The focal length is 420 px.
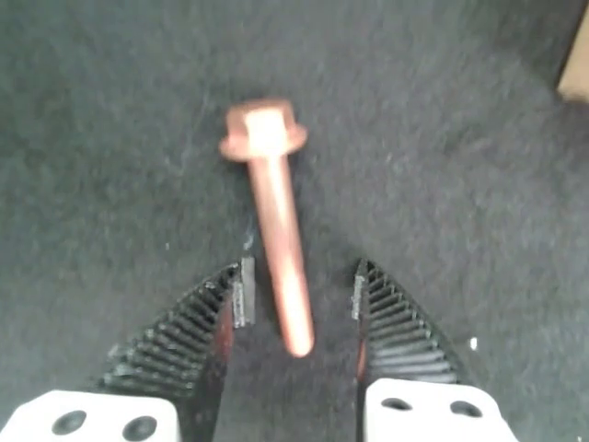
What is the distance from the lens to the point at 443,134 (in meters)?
0.119

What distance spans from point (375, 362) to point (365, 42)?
8.0 centimetres

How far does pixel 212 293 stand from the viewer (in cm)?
10.9

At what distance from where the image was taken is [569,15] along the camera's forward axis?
0.107 metres

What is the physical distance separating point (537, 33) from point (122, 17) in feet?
0.359

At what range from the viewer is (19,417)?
71 mm

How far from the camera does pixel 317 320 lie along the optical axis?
0.471 feet

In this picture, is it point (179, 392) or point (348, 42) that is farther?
point (348, 42)

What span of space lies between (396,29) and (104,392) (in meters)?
0.108

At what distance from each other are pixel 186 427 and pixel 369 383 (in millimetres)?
36

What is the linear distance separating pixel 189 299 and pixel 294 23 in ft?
0.248

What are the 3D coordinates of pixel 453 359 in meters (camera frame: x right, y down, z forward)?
(0.035, 0.030, 0.088)

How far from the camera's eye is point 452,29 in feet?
0.359

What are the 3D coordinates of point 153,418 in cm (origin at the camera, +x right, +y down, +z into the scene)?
(-2.3, 3.5, 7.2)

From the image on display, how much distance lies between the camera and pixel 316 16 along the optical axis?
4.29 inches

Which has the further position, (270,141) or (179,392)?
(270,141)

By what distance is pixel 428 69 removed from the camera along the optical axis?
0.113 m

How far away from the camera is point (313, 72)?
115 millimetres

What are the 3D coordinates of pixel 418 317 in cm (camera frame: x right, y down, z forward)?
(3.1, 2.4, 9.8)

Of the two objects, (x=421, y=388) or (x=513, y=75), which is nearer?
(x=421, y=388)
